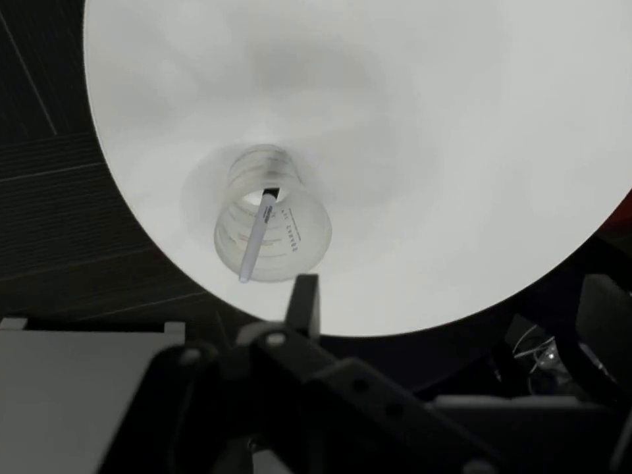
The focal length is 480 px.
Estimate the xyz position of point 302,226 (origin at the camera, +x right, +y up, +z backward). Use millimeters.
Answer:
(-11, 9, -408)

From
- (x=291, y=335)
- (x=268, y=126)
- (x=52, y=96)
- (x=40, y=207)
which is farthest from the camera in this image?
(x=40, y=207)

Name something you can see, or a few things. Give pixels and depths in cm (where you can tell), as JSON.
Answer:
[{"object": "round white table", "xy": [459, 164], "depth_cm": 50.7}, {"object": "clear cup", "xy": [311, 230]}]

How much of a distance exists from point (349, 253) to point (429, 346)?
1.983 feet

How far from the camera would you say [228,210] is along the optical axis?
0.388m

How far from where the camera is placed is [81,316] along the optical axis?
1.397 metres

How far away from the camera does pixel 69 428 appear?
1076 mm

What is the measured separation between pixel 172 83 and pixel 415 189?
10.18 inches

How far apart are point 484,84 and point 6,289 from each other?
1.309 m

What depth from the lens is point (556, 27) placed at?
440 mm

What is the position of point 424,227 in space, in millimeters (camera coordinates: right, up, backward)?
(125, 11, -545)

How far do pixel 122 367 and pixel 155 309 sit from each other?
216mm

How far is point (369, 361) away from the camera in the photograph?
41.97 inches

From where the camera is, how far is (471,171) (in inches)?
20.21

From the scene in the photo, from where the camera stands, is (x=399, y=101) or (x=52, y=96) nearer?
(x=399, y=101)

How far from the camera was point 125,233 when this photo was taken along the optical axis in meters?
1.285

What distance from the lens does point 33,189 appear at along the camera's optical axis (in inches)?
46.56

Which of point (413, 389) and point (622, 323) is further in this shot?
point (413, 389)
